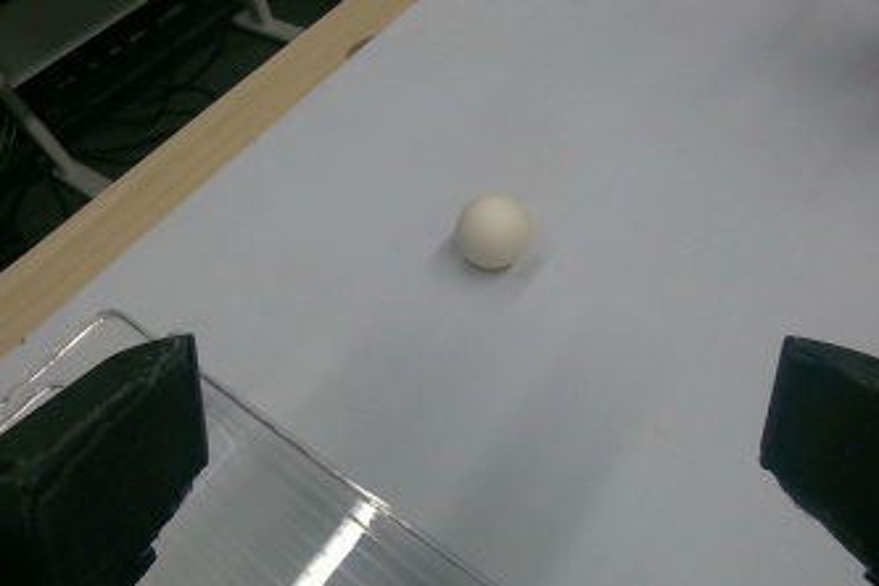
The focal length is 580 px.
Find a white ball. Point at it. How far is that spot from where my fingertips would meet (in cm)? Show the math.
Where the fingertips would meet: pixel (481, 355), depth ≈ 11.4 cm
White ball: pixel (492, 225), depth ≈ 29.7 cm
Forward = object depth - fingertip depth = 29.7 - 11.4 = 18.3 cm
Right of the fingertips ≈ 2.1 cm
Down from the fingertips ≈ -5.5 cm
Distance = √(forward² + right² + down²) = √(18.3² + 2.1² + (-5.5)²) = 19.2 cm
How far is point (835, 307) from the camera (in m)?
0.28
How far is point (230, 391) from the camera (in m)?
0.31
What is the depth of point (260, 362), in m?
0.32
